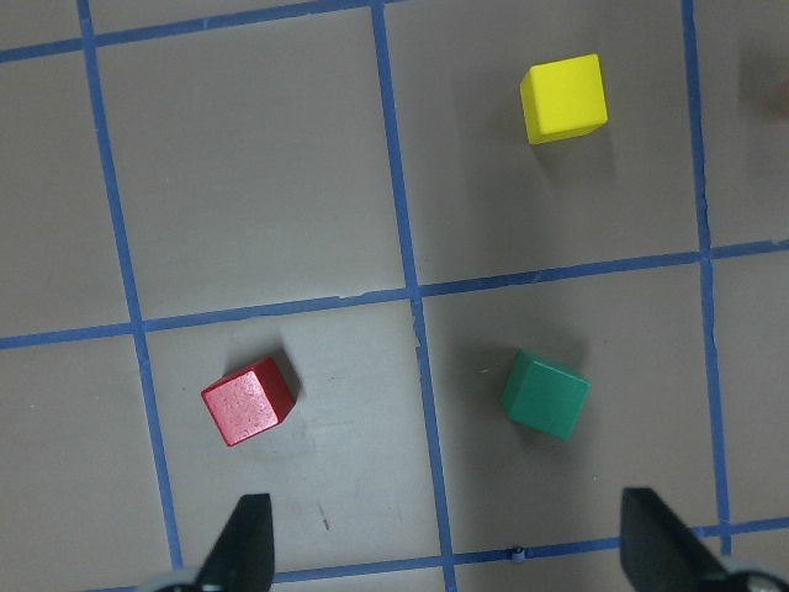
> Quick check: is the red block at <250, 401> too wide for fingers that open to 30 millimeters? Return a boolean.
true
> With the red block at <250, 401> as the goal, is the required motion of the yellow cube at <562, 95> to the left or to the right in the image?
left
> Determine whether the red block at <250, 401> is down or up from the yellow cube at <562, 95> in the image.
down
